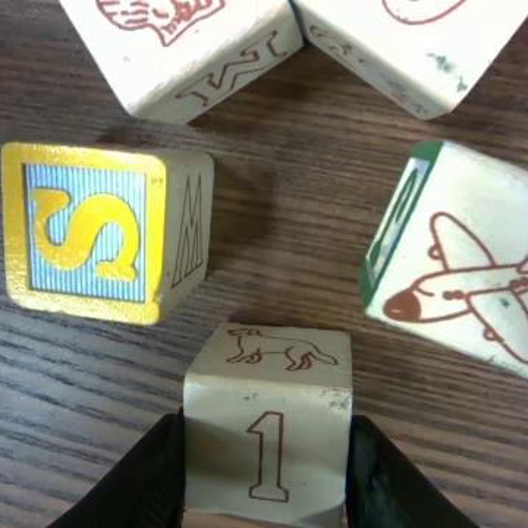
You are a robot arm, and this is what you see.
**Question:** From the tips of the fingers, how far is it to the small wooden cube at column 269, row 374? Use mm.
**Answer:** Looks like 15 mm.

**Question:** Per the end effector's camera, does it need to go up or down to point at the airplane cube at column 497, row 247?
**Answer:** Up from the camera's view.

**Question:** Say the depth of the airplane cube at column 497, row 247. Use mm.
**Answer:** Its depth is about 70 mm.

**Question:** Which way must you shift to be aligned with the airplane cube at column 497, row 247: left or right?
**Answer:** Right!

